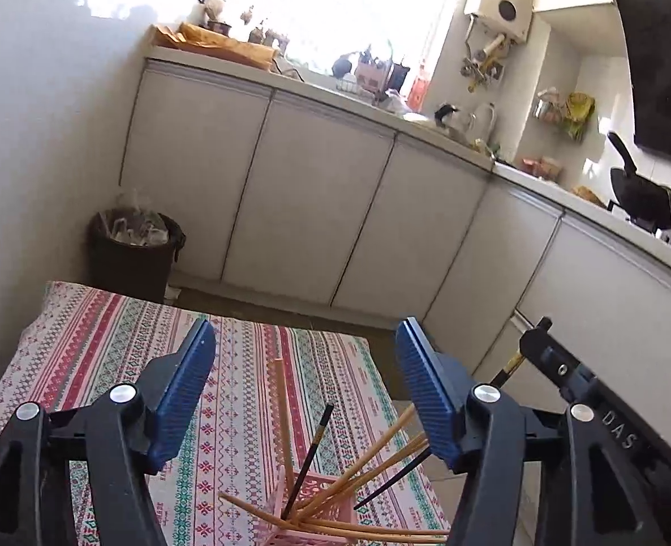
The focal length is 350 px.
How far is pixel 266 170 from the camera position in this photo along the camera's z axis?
99.5 cm

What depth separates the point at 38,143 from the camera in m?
0.41

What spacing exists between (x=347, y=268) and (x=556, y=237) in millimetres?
698

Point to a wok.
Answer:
[648, 197]

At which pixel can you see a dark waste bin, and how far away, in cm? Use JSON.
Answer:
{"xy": [136, 248], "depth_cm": 75.2}

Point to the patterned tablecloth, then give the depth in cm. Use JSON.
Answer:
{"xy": [111, 350], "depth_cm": 42.8}

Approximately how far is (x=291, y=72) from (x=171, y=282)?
0.83 meters

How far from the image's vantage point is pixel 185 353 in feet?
0.31

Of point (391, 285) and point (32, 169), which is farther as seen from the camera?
point (391, 285)

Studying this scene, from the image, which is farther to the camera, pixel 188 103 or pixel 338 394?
pixel 188 103

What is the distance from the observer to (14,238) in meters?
0.41

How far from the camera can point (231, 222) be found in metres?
1.05

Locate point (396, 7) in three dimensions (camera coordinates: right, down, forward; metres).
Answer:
(0.337, -1.311, 1.358)

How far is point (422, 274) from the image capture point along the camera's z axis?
128.5 cm

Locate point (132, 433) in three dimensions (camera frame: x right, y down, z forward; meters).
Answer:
(-0.047, 0.040, 0.067)

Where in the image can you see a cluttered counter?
[365, 95]

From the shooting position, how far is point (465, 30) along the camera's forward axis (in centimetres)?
132.8

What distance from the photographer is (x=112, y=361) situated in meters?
0.41

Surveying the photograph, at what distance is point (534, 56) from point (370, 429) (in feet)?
5.59

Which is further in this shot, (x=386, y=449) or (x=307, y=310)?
(x=307, y=310)

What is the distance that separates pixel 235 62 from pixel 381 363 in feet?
3.55
